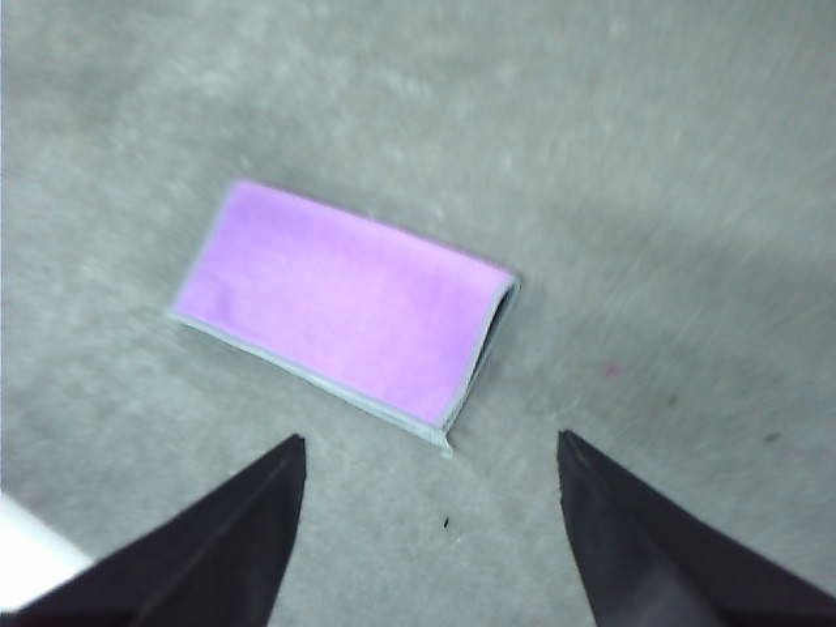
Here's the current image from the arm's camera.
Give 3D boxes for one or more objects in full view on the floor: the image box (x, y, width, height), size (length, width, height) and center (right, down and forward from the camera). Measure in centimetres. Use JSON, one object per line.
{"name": "folded purple cloth", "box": [172, 182, 347, 263], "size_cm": [22.2, 11.7, 2.3], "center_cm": [-5.6, -1.1, 40.5]}

